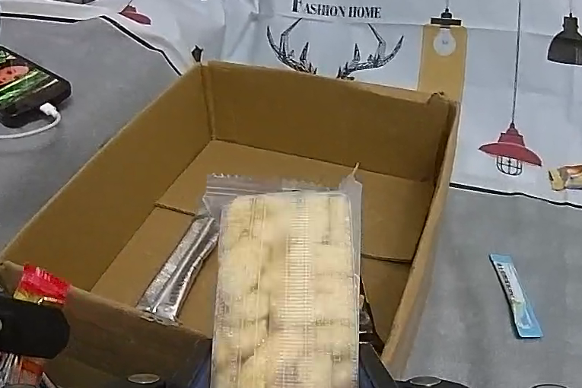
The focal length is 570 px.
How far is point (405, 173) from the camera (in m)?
0.59
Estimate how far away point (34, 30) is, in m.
0.59
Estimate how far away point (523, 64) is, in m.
0.65
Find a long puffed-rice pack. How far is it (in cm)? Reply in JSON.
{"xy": [287, 320], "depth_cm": 13.4}
